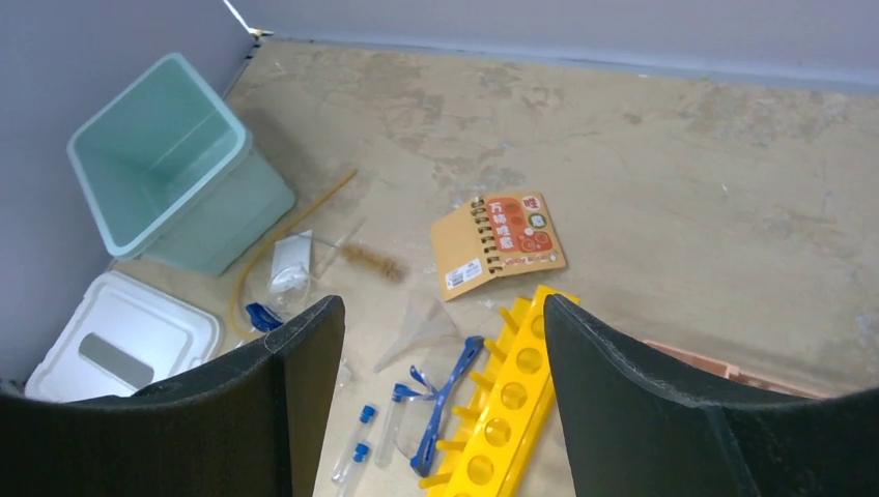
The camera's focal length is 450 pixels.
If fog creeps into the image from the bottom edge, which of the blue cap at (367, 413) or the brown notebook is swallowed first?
The blue cap.
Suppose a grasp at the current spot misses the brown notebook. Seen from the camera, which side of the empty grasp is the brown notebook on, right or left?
Right.
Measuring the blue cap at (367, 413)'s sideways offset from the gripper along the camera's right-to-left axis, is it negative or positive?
Positive.
